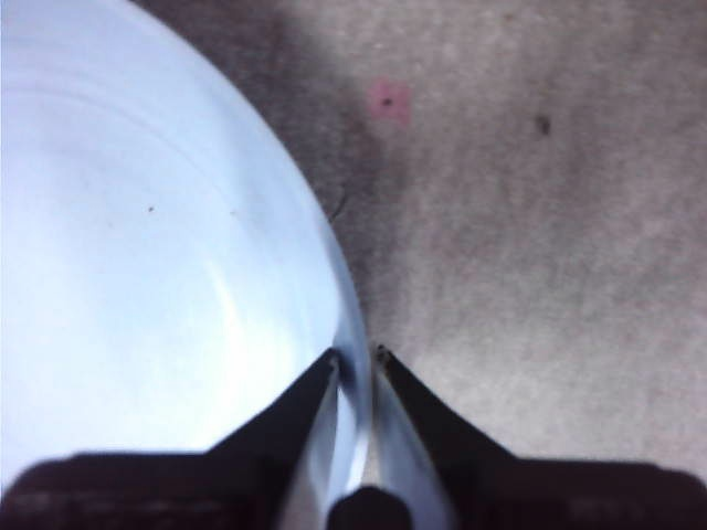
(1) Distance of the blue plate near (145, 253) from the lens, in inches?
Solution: Approximately 5.8 inches.
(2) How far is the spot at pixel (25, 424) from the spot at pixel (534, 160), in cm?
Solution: Approximately 18.2 centimeters.
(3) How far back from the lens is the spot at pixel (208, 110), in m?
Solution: Approximately 0.128 meters.
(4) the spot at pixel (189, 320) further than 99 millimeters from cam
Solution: Yes.
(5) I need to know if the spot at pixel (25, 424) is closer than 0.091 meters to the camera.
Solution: No.
